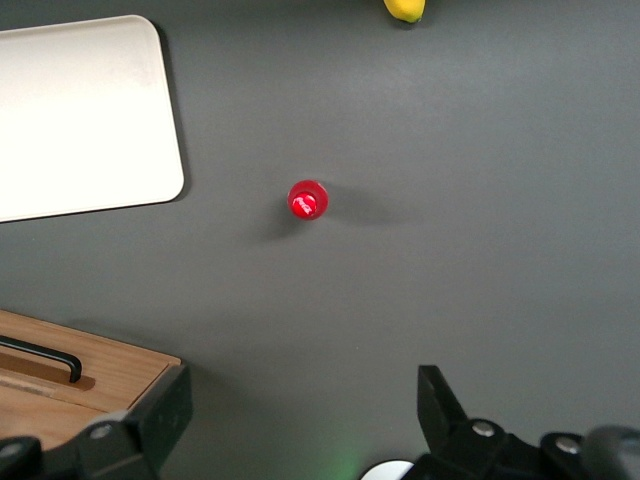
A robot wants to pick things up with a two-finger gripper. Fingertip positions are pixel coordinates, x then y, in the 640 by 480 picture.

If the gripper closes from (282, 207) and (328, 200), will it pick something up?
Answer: Yes

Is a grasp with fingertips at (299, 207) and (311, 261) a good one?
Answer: No

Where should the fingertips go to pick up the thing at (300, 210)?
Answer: [[304, 181], [313, 226]]

